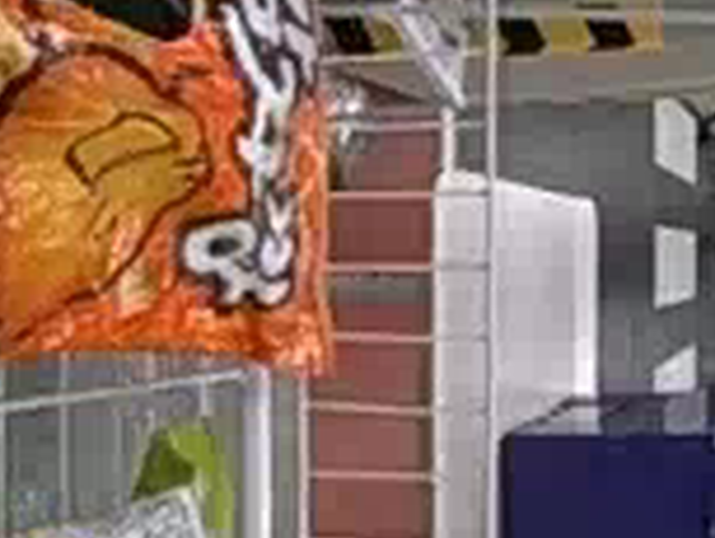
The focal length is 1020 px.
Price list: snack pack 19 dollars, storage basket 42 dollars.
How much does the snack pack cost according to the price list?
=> The snack pack costs 19 dollars.
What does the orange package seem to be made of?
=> Shiny, thin plastic film
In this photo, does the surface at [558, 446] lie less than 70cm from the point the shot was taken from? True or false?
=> false
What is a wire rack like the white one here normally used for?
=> It is normally used to hold or display items.
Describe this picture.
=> A blurry view shows a shiny orange package with a cartoon-like design and black-edged white lettering, near white wire racks, a white panel and a dark blue box-like object.
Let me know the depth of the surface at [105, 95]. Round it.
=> approximately 24cm
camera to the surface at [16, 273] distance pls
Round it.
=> approximately 24cm
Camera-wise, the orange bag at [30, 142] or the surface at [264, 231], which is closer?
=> the orange bag at [30, 142]
